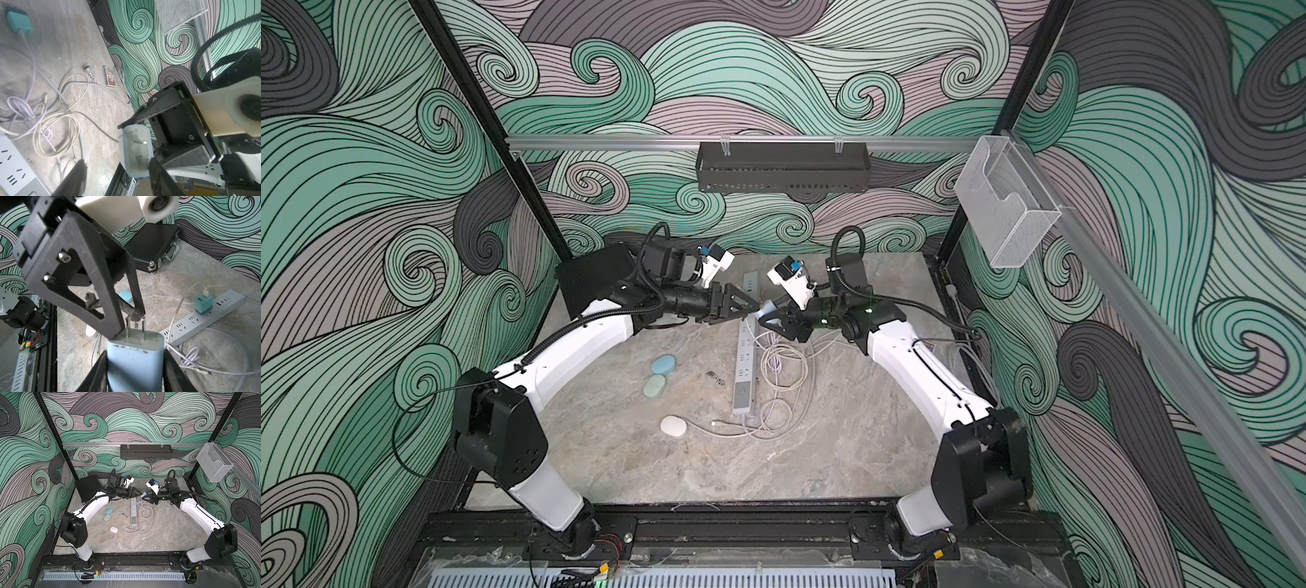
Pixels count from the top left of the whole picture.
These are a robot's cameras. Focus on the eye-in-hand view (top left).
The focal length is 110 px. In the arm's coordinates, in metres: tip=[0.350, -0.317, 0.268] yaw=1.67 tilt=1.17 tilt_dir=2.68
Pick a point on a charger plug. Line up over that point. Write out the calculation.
Charger plug: pixel (135, 151)
Where the gripper would land: (26, 157)
Offset right in the picture ~ 0.012 m
Offset up in the picture ~ 0.008 m
Picture right, in the arm's axes = (cos(yaw), sin(yaw)) = (cos(1.67), sin(1.67)) = (-0.099, 0.995)
Picture up, in the arm's axes = (-sin(yaw), cos(yaw)) = (-0.995, -0.099)
Move = offset right * picture right + offset up * picture up = 0.012 * (-0.099, 0.995) + 0.008 * (-0.995, -0.099) = (-0.009, 0.011) m
Target = tip + move = (0.350, -0.317) + (-0.009, 0.011) = (0.341, -0.306) m
Distance to move = sqrt((-0.009)**2 + 0.011**2) = 0.014 m
Already lined up (within 0.02 m)? 0.014 < 0.02, so yes
